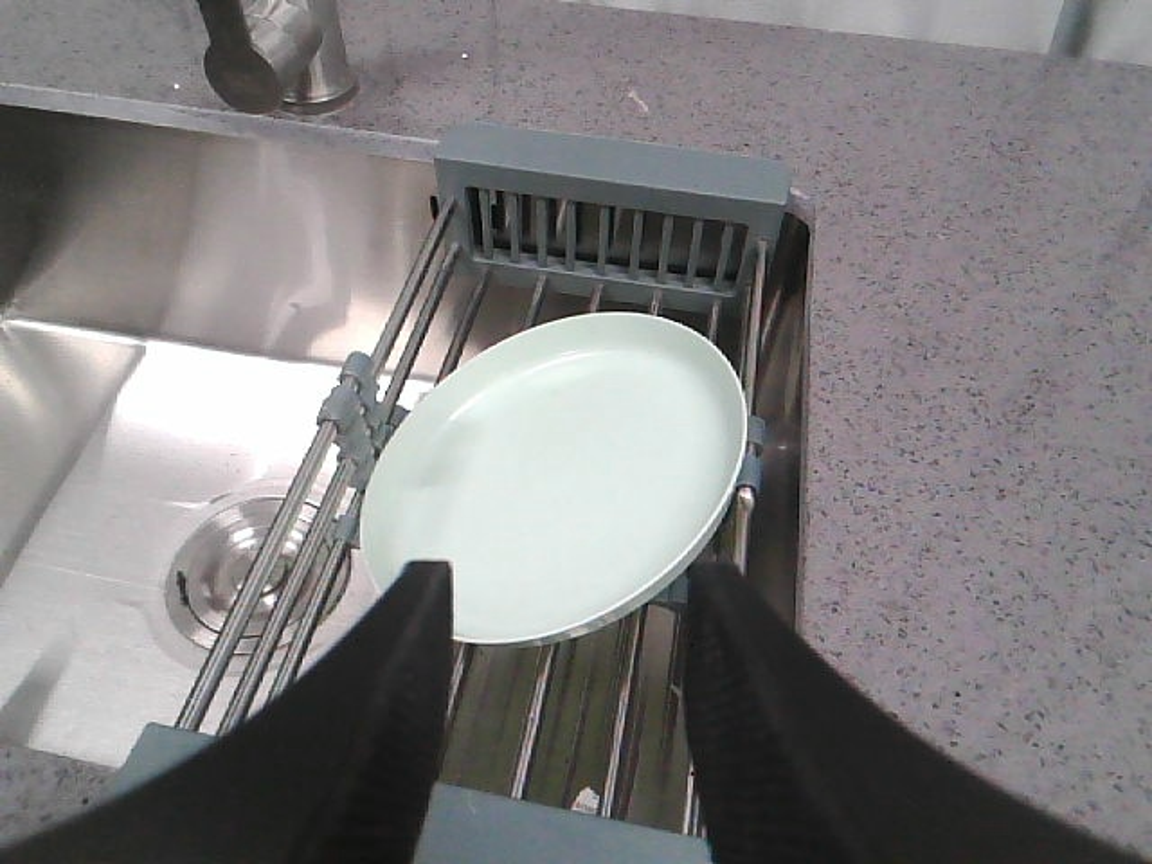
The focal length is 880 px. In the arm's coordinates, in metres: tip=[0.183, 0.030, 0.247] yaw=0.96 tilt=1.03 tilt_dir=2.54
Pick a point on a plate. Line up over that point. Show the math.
Plate: at (566, 468)
Spot straight below the gripper: (569, 854)
Offset right in the image ~ -0.003 m
Offset up in the image ~ 0.159 m
Image right, in the arm's axes = (cos(yaw), sin(yaw)) = (cos(0.96), sin(0.96)) = (0.574, 0.819)
Image up, in the arm's axes = (-sin(yaw), cos(yaw)) = (-0.819, 0.574)
Move = offset right * image right + offset up * image up = -0.003 * (0.574, 0.819) + 0.159 * (-0.819, 0.574) = (-0.132, 0.089) m
Goal = tip + move = (0.183, 0.030) + (-0.132, 0.089) = (0.051, 0.119) m
Length of the move = sqrt((-0.132)**2 + 0.089**2) = 0.159 m
Lined up before moving (within 0.02 m)? 0.159 >= 0.02, so no
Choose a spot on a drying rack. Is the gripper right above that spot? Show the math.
Drying rack: at (549, 225)
Spot straight below the gripper: (569, 854)
Offset right in the image ~ -0.015 m
Offset up in the image ~ 0.316 m
Image right, in the arm's axes = (cos(yaw), sin(yaw)) = (cos(0.96), sin(0.96)) = (0.574, 0.819)
Image up, in the arm's axes = (-sin(yaw), cos(yaw)) = (-0.819, 0.574)
Move = offset right * image right + offset up * image up = -0.015 * (0.574, 0.819) + 0.316 * (-0.819, 0.574) = (-0.267, 0.169) m
Goal = tip + move = (0.183, 0.030) + (-0.267, 0.169) = (-0.084, 0.199) m
Length of the move = sqrt((-0.267)**2 + 0.169**2) = 0.316 m
Lined up (within 0.02 m)? 0.316 >= 0.02, so no
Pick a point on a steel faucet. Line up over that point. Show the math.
Steel faucet: at (274, 54)
Spot straight below the gripper: (569, 854)
Offset right in the image ~ -0.147 m
Offset up in the image ~ 0.342 m
Image right, in the arm's axes = (cos(yaw), sin(yaw)) = (cos(0.96), sin(0.96)) = (0.574, 0.819)
Image up, in the arm's axes = (-sin(yaw), cos(yaw)) = (-0.819, 0.574)
Move = offset right * image right + offset up * image up = -0.147 * (0.574, 0.819) + 0.342 * (-0.819, 0.574) = (-0.364, 0.076) m
Goal = tip + move = (0.183, 0.030) + (-0.364, 0.076) = (-0.181, 0.106) m
Length of the move = sqrt((-0.364)**2 + 0.076**2) = 0.372 m
Lined up before moving (within 0.02 m)? 0.372 >= 0.02, so no
